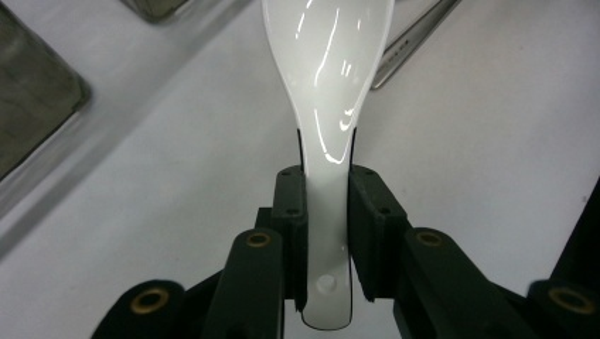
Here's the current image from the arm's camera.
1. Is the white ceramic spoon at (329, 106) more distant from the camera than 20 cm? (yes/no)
no
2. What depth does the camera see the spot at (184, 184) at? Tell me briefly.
Looks like 15 cm.
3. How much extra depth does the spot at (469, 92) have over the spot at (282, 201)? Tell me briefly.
Approximately 10 cm.
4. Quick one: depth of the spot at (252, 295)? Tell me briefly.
Roughly 5 cm from the viewpoint.
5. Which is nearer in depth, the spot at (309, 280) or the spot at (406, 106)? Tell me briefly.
The spot at (309, 280) is in front.
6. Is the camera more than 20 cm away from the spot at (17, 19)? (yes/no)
no
